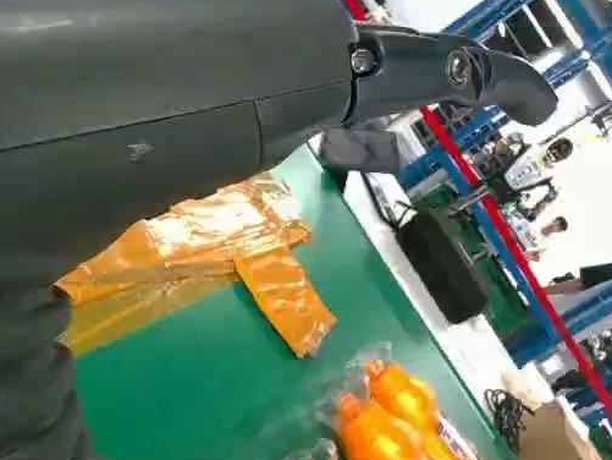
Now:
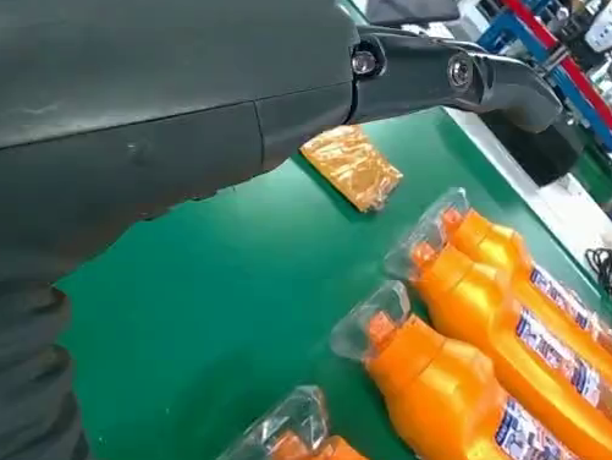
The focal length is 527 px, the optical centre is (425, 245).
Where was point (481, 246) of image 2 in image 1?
[399, 399]
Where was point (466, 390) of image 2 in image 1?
out of view
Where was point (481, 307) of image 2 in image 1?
out of view
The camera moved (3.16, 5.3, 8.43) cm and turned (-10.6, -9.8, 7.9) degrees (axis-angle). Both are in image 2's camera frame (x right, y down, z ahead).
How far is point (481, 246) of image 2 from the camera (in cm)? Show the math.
In image 1: (399, 399)
Lens distortion: small
With the camera's turn undone = (399, 399) rotated by (10.6, 9.8, -7.9) degrees = (503, 294)
Parallax in y = 294 - 246 = 48 px
Pixels from centre = 294 - 245 = 49 px
Depth = (focal length · move down - pixels from centre · move ahead) / parallax = (527 · 5.3 - 49 · 8.43) / 48 = (2793.1 - 413.07) / 48 = 2380.03 / 48 = 49.6 cm
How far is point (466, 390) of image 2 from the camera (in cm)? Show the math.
In image 1: out of view, so can't triangulate
Estimated depth ≈ 31.8 cm
